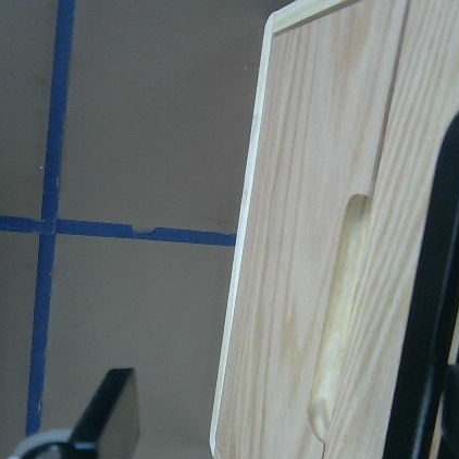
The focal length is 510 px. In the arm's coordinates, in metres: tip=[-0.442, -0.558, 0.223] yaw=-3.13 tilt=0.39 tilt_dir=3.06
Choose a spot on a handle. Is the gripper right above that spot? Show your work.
Handle: at (444, 315)
Spot straight below the gripper: (156, 247)
Error right in the image ≈ 0.031 m
Error up in the image ≈ 0.028 m, ignoring height (the point only appears below the landing spot because of the viewpoint)
Image right, in the arm's axes = (cos(yaw), sin(yaw)) = (cos(-3.13), sin(-3.13)) = (-1.000, -0.012)
Image up, in the arm's axes = (-sin(yaw), cos(yaw)) = (0.012, -1.000)
Move = error right × image right + error up × image up = 0.031 × (-1.000, -0.012) + 0.028 × (0.012, -1.000) = (-0.031, -0.028) m
Target = tip + move = (-0.442, -0.558) + (-0.031, -0.028) = (-0.473, -0.586) m
Distance to move = √((-0.031)² + (-0.028)²) = 0.042 m
Lined up (within 0.02 m)? 0.042 ≥ 0.02, so no
